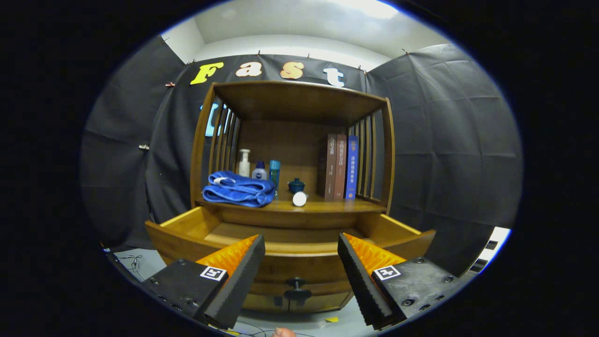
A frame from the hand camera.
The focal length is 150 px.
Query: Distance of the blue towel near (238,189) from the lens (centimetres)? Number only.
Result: 35.8
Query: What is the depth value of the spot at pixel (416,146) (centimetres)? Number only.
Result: 75.1
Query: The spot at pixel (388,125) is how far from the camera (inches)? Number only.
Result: 15.5
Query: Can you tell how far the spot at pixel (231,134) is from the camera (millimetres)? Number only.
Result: 569
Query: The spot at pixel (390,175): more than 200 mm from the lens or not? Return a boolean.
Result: True
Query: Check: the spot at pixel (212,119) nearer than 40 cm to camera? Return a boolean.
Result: False
